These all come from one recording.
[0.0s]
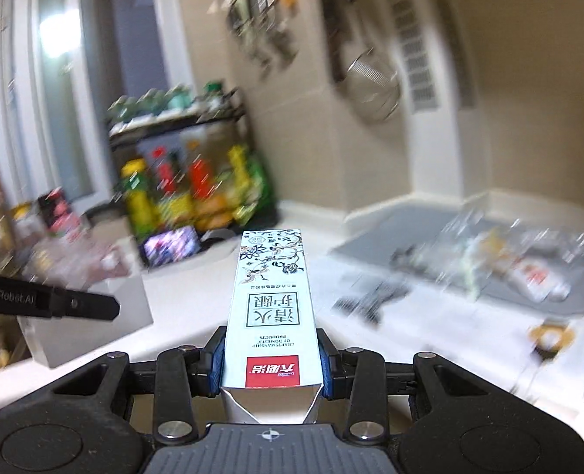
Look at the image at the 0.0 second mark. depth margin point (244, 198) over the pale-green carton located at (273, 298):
0.762 m
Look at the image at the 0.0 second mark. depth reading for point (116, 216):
0.942 m
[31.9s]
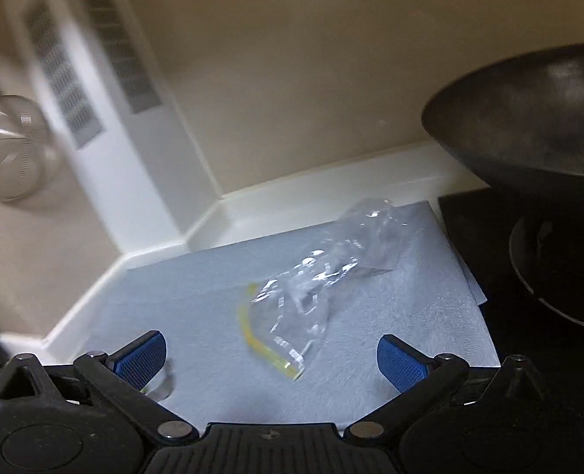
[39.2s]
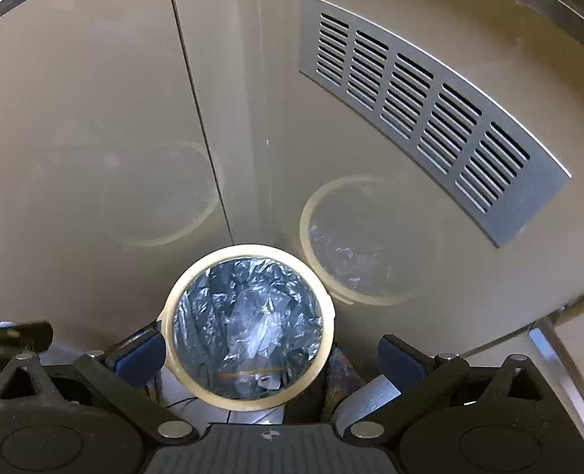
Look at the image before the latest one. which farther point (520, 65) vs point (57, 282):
point (57, 282)
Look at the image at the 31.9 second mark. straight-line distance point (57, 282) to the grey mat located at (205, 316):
0.266 m
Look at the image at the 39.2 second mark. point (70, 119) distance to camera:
0.268 m
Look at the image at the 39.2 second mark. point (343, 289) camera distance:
0.516 m
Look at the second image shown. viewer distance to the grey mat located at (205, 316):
0.351 m
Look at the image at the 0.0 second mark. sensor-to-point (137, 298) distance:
0.229 m
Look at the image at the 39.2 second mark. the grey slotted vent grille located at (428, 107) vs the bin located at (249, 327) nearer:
the grey slotted vent grille
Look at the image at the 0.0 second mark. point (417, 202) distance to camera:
0.758 m
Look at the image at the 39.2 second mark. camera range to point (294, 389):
0.482 m
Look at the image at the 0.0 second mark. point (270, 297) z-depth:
0.144 m
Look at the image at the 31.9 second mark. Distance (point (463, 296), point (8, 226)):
0.549 m
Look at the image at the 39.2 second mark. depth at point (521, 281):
0.191 m
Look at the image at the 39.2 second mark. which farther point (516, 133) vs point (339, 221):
point (339, 221)
